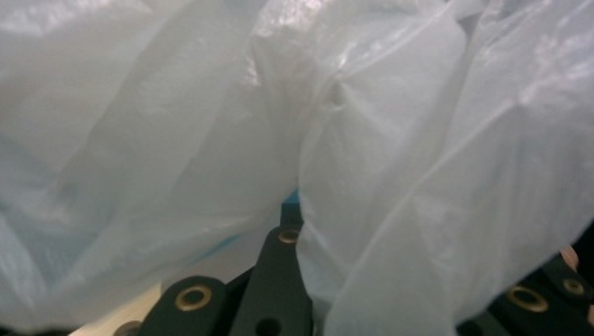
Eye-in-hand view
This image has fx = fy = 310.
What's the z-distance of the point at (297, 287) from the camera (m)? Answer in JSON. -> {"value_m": 0.060}
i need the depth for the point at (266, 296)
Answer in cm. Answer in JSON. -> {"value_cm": 5.8}
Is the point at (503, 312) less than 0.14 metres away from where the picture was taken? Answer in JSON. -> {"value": true}
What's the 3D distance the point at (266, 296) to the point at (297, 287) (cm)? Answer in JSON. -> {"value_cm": 0.6}
